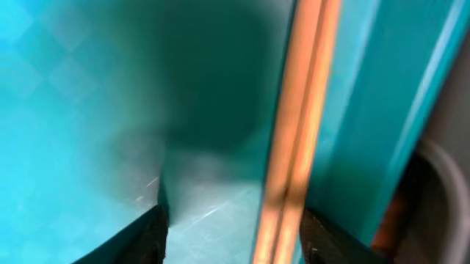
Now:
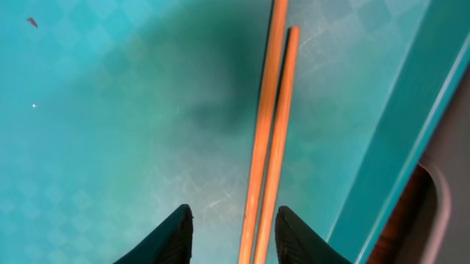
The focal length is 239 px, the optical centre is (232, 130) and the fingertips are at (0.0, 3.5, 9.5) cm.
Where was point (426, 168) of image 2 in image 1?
[424, 153]
